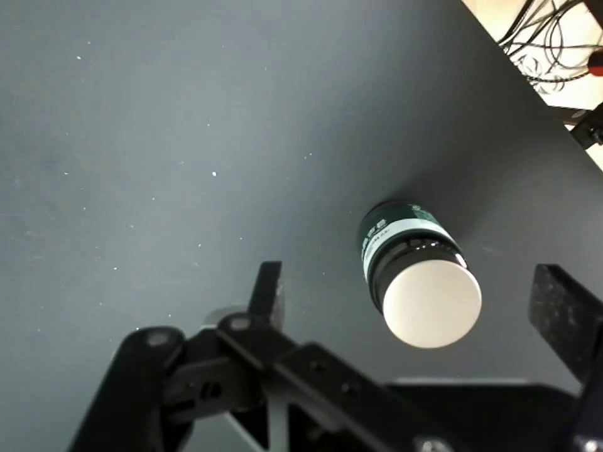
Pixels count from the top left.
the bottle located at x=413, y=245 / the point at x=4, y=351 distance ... 368mm
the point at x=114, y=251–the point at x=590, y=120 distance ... 411mm
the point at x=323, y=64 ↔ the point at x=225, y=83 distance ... 72mm
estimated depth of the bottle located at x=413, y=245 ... 272mm
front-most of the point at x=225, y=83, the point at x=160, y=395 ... the point at x=160, y=395
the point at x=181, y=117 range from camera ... 346mm
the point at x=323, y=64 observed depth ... 331mm
